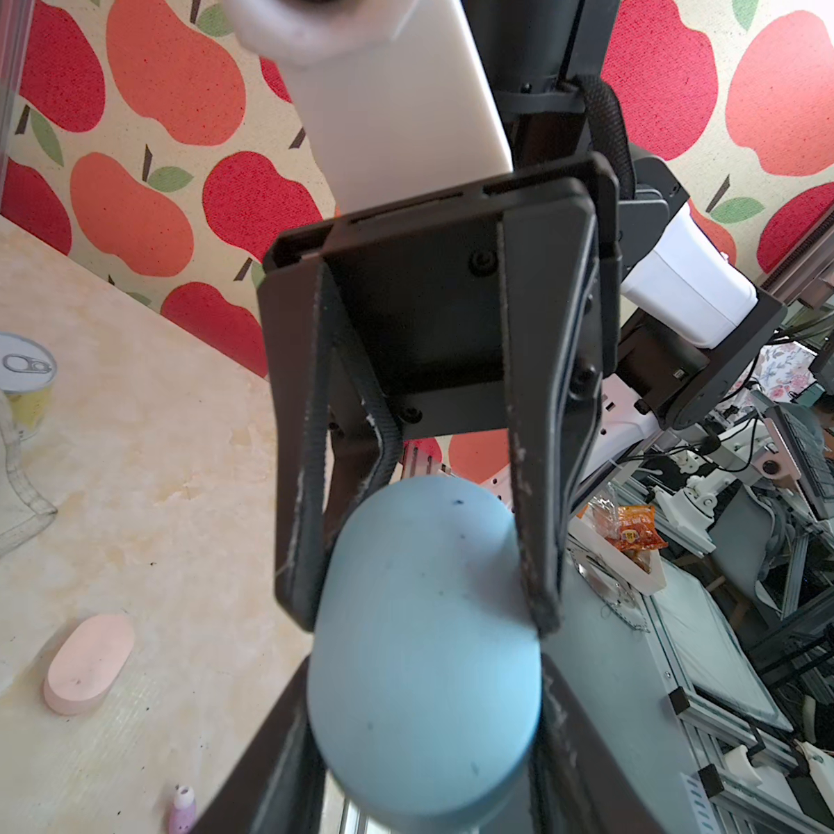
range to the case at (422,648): 0.07 meters.
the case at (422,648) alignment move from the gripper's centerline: Left: 0.00 meters, up: 0.02 meters.
